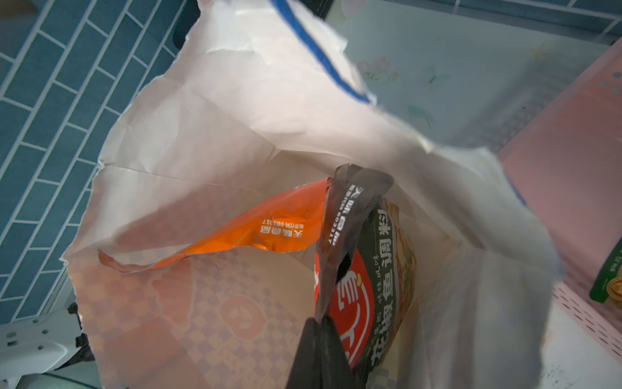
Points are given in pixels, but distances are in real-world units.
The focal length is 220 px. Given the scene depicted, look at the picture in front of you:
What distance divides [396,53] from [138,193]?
453 millimetres

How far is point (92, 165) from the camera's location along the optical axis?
20.39 inches

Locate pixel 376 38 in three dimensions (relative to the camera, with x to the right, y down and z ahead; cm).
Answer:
(12.2, -29.6, 42.6)

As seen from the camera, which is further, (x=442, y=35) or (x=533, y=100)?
(x=442, y=35)

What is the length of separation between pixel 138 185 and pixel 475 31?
529 millimetres

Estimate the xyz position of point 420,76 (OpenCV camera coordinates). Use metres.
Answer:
(0.190, -0.207, 0.388)

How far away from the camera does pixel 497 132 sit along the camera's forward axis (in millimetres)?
340

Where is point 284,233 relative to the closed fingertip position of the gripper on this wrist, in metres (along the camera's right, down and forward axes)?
(-0.023, -0.028, 0.069)

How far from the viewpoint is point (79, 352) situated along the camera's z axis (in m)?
0.32

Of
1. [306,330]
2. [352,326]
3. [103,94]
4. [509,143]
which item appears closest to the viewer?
[306,330]

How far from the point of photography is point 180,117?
0.484 feet

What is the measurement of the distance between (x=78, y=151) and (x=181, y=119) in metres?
0.55

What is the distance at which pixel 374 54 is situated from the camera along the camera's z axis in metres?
0.42

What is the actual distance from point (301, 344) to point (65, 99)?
2.139 feet

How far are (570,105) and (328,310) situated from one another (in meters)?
0.46

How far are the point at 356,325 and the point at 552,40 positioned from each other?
0.51 m

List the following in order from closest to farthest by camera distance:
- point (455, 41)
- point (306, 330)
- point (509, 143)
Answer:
point (306, 330) → point (509, 143) → point (455, 41)

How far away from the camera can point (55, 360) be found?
291 millimetres

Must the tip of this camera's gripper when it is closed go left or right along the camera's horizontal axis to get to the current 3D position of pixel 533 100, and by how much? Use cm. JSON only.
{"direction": "right", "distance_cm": 33.5}

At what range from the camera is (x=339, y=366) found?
2.58 inches

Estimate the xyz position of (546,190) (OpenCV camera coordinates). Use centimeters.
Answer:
(33.0, -1.5, 31.0)

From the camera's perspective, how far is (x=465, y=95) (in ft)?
1.19

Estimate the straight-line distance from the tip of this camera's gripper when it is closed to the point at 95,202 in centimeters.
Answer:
16.2

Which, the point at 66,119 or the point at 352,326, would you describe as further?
the point at 66,119

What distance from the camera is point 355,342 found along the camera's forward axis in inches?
4.31

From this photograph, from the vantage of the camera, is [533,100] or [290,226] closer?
[290,226]
